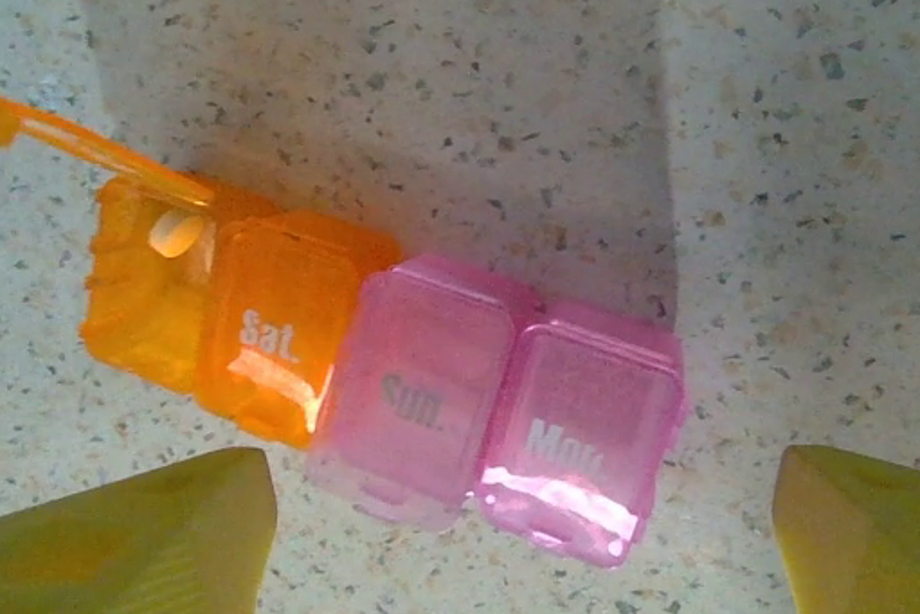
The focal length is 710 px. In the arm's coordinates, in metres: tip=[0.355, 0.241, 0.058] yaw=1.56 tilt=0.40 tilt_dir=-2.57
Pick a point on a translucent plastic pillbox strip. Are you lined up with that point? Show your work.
Translucent plastic pillbox strip: pixel (393, 377)
Going straight down, the gripper lands at: (554, 414)
Offset right in the picture: about -0.027 m
Offset up in the picture: about 0.006 m
Picture right, in the arm's axes = (cos(yaw), sin(yaw)) = (cos(1.56), sin(1.56)) = (0.011, 1.000)
Picture up, in the arm's axes = (-sin(yaw), cos(yaw)) = (-1.000, 0.011)
Move = offset right * picture right + offset up * picture up = -0.027 * (0.011, 1.000) + 0.006 * (-1.000, 0.011) = (-0.006, -0.027) m
Target = tip + move = (0.355, 0.241) + (-0.006, -0.027) = (0.349, 0.214) m
Length of the move = sqrt((-0.006)^2 + (-0.027)^2) = 0.028 m
Lined up (within 0.02 m)? 0.028 >= 0.02, so no
